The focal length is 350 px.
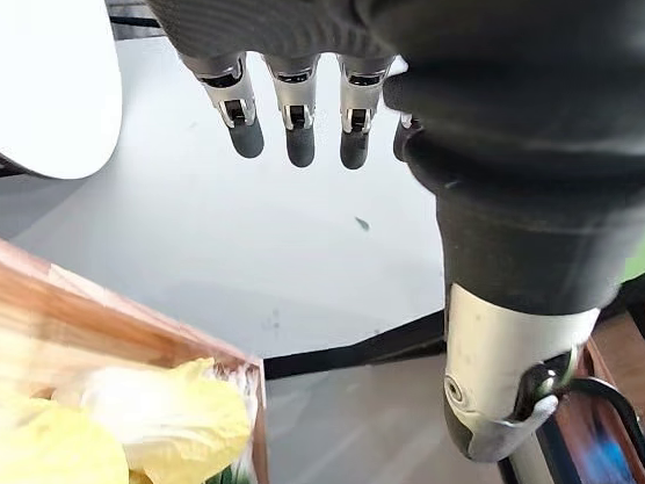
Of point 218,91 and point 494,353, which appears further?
point 218,91

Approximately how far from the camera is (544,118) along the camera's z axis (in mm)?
48

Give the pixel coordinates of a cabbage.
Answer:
(159, 424)

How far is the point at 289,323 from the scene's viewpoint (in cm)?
64.5

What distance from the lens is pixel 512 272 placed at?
0.207 ft

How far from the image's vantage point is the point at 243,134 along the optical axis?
0.180 metres

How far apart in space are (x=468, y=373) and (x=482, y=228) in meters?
0.039

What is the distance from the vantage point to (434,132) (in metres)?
0.063

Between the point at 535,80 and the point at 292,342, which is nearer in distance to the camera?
the point at 535,80

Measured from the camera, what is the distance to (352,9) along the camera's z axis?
2.46 inches

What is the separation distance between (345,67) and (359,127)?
0.039 m

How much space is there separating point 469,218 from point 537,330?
27 mm

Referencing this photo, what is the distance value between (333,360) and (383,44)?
0.588 m

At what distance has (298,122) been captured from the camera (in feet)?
0.630

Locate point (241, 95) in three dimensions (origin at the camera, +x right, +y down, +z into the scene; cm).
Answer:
(-3.4, -6.2, 15.3)

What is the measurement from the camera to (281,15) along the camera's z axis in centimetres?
7.7

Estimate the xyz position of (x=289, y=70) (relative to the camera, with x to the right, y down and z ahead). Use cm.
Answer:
(-1.3, -6.9, 14.5)

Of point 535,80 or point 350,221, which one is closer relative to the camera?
point 535,80
